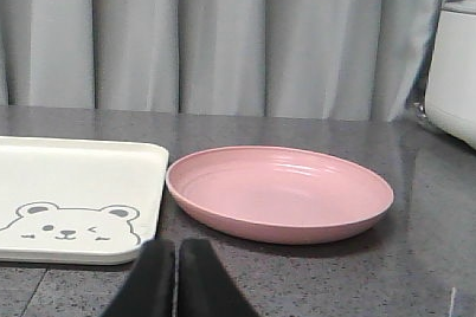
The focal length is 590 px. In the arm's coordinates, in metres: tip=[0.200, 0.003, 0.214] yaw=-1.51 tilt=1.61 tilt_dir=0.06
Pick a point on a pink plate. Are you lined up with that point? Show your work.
Pink plate: pixel (277, 195)
Going straight down, the gripper lands: below the image
Gap right in the image ≈ 0.103 m
Gap up in the image ≈ 0.398 m
Image right, in the arm's axes = (cos(yaw), sin(yaw)) = (cos(-1.51), sin(-1.51)) = (0.061, -0.998)
Image up, in the arm's axes = (-sin(yaw), cos(yaw)) = (0.998, 0.061)
Move = gap right × image right + gap up × image up = 0.103 × (0.061, -0.998) + 0.398 × (0.998, 0.061) = (0.403, -0.079) m
Target = tip + move = (0.200, 0.003) + (0.403, -0.079) = (0.603, -0.076) m
Distance to move = √(0.403² + (-0.079)²) = 0.411 m
Lined up (within 0.02 m)? 0.411 ≥ 0.02, so no
